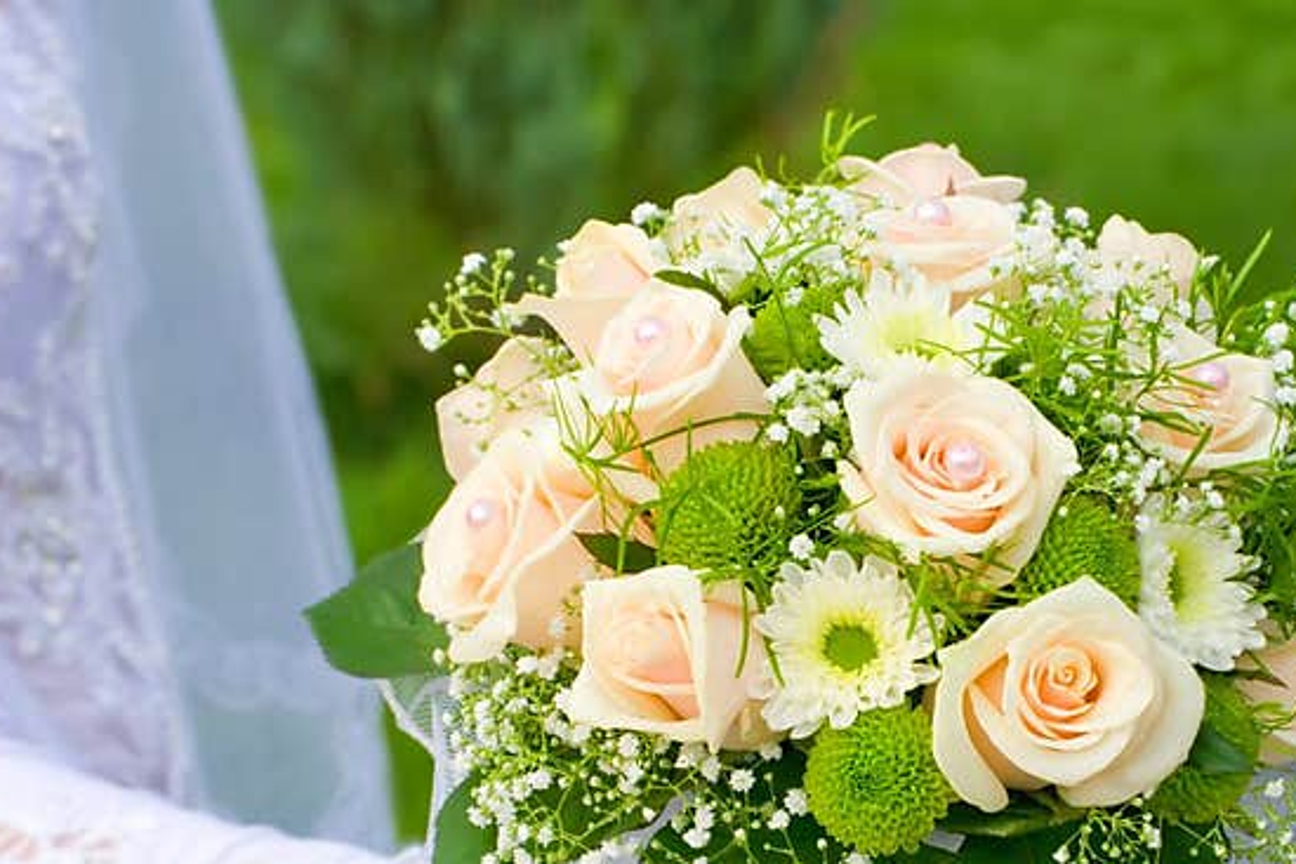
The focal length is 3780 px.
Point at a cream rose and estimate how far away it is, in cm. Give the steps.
Position in the image: (1063, 702)
Endpoints: (931, 716), (1202, 688)
Apparent span = sqrt((1202 - 931)**2 + (716 - 688)**2) = 272 px
Actual span ~ 6.0 cm
Depth = focal length * actual span / apparent span = 3780 * 6.0 / 272 = 83.4 cm
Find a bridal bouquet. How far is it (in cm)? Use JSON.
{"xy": [934, 643], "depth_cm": 83.5}
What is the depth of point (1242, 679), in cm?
88.2
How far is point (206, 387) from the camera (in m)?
1.315
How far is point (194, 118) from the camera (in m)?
1.297
